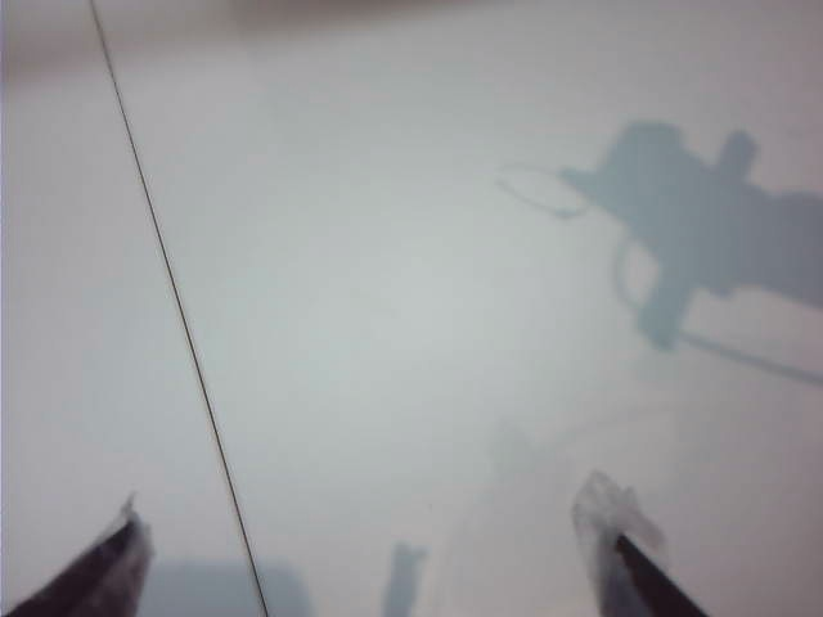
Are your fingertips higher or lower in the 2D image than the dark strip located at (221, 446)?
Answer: lower
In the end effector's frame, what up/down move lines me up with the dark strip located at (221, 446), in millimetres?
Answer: down 115 millimetres
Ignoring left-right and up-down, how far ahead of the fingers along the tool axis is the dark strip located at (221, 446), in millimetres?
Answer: 150 millimetres
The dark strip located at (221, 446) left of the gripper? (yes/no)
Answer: yes
